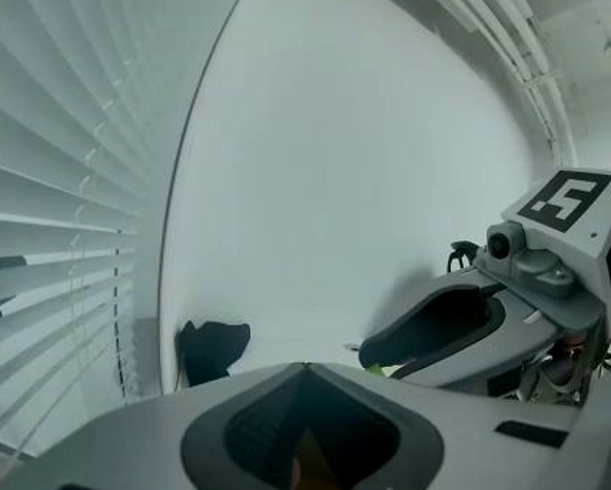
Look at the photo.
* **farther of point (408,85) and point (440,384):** point (408,85)
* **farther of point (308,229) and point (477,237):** point (477,237)
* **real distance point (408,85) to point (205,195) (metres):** 1.09
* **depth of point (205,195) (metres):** 0.58
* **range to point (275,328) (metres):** 0.66
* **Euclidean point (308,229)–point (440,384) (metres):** 0.63
